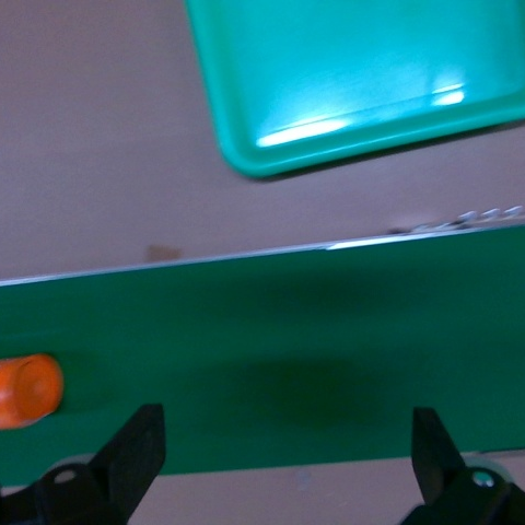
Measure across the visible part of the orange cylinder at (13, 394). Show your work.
True span ≈ 4.3 cm
Edges: (9, 359), (18, 426)
Apparent span = sqrt((18 - 9)^2 + (426 - 359)^2) = 68 px
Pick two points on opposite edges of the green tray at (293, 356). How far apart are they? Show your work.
True span ≈ 14.7 cm
Edges: (268, 253), (284, 464)
Apparent span = sqrt((284 - 268)^2 + (464 - 253)^2) = 212 px
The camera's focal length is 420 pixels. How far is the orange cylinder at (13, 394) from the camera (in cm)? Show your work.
Depth = focal length * true span / apparent span = 420 * 4.3 / 68 = 26.6 cm
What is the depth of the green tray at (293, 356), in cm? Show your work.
Depth = focal length * true span / apparent span = 420 * 14.7 / 212 = 29.1 cm
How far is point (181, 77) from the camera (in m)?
0.329
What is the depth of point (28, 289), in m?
0.286
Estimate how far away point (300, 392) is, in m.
0.284
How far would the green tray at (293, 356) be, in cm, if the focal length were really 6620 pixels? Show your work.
Depth = focal length * true span / apparent span = 6620 * 14.7 / 212 = 459.0 cm
